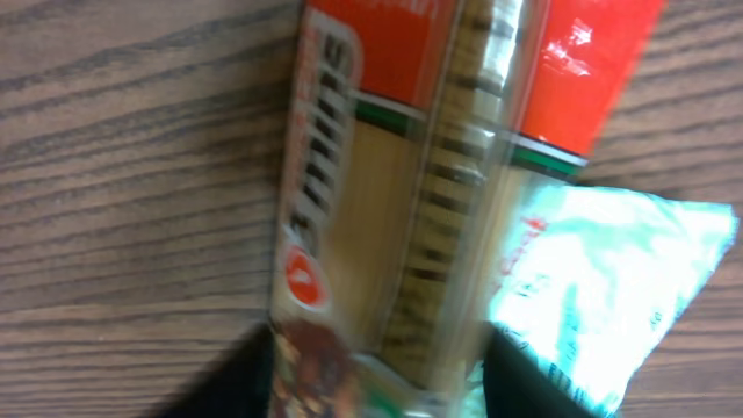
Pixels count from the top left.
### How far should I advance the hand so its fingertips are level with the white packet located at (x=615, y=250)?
The gripper's remaining advance to be level with the white packet located at (x=615, y=250) is 3.8 centimetres.

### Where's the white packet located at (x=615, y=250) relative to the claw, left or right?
Relative to the gripper, the white packet located at (x=615, y=250) is on the right.

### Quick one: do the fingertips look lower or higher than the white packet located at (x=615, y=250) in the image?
The fingertips are lower in the image.

